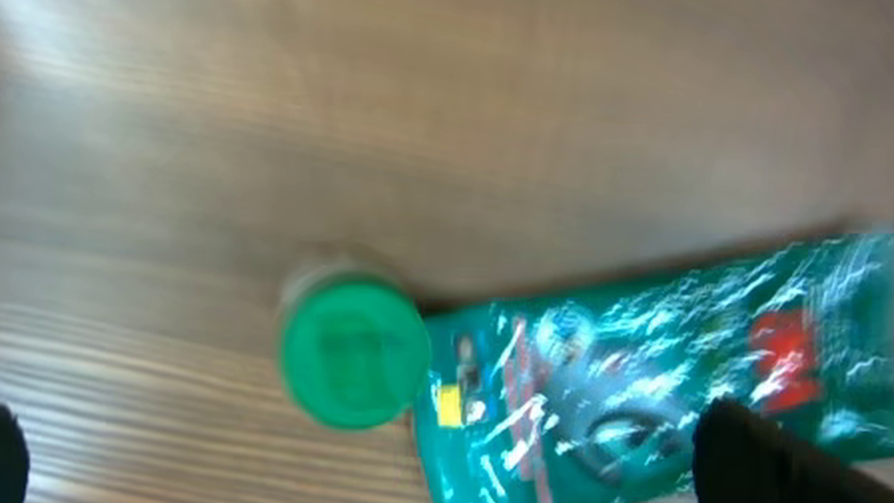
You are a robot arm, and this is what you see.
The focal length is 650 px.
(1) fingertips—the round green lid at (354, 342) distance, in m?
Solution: 0.198 m
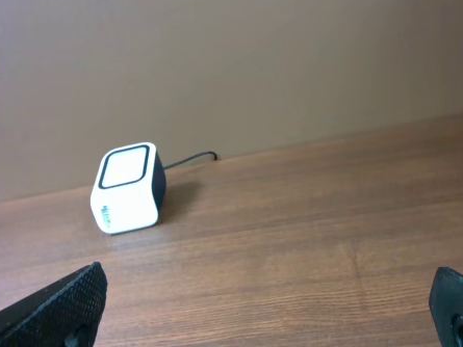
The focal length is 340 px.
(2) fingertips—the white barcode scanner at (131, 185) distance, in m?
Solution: 0.415 m
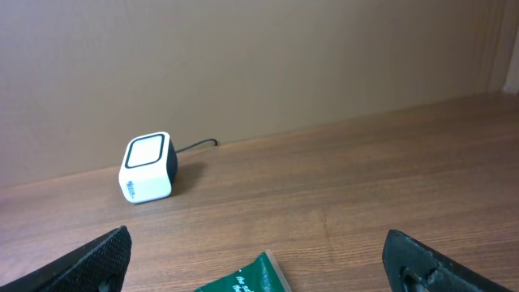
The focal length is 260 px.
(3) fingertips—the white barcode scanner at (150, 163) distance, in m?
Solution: 0.421 m
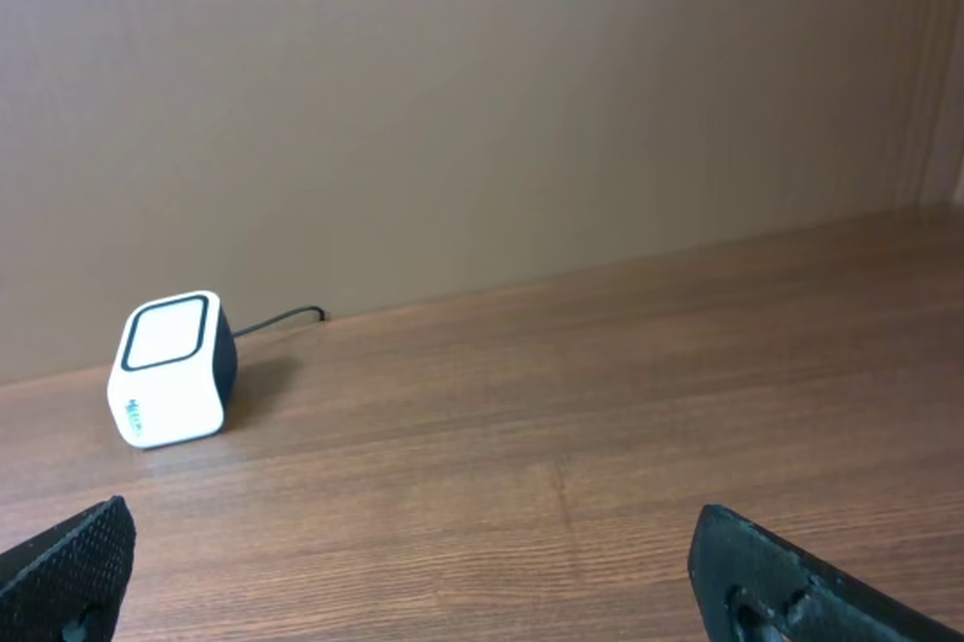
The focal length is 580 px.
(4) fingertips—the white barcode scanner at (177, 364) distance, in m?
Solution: 0.415 m
